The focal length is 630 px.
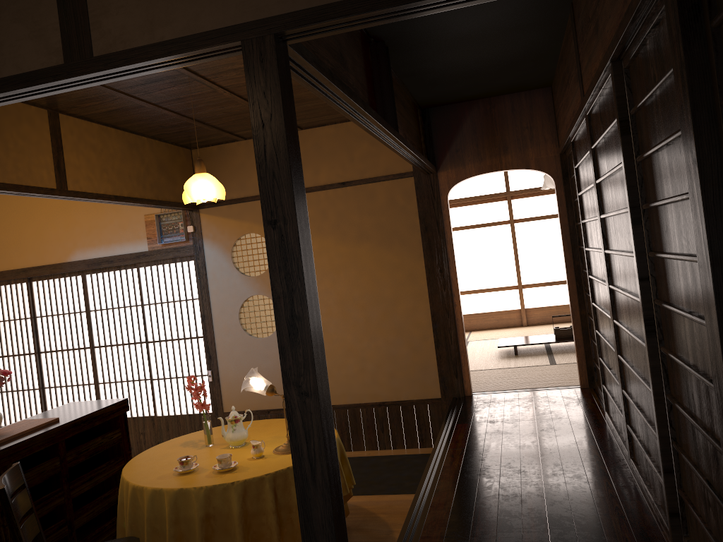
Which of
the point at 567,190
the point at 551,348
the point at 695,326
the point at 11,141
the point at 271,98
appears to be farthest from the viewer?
the point at 551,348

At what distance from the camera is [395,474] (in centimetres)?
505

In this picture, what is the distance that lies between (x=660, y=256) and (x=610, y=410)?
227cm

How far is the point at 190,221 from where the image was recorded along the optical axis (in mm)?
6157

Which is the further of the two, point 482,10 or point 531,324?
point 531,324

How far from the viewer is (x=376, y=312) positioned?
18.8 feet

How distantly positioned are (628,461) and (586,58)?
222 cm

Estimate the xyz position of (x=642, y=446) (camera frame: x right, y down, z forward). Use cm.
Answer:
(137, 94, 305)

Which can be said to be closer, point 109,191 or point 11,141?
point 11,141

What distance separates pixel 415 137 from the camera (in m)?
5.21

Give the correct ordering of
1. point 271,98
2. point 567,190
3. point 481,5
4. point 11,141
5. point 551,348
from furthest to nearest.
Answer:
point 551,348 > point 567,190 > point 11,141 > point 481,5 > point 271,98

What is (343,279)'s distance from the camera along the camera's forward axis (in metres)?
5.80

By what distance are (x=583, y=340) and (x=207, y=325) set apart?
3.49m

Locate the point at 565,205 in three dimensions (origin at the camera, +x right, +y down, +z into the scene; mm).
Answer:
(1737, -407, 5318)

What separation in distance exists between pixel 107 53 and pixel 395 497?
3718 millimetres

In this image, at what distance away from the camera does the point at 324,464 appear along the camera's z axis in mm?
1788

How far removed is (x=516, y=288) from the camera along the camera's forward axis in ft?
31.3

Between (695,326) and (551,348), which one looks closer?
(695,326)

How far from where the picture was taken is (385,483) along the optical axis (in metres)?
4.87

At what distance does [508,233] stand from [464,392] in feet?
28.0

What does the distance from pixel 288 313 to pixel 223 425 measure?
93.8 inches

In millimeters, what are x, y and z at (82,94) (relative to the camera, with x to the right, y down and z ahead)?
(-1814, -1027, 4067)

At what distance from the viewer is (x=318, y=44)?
262cm
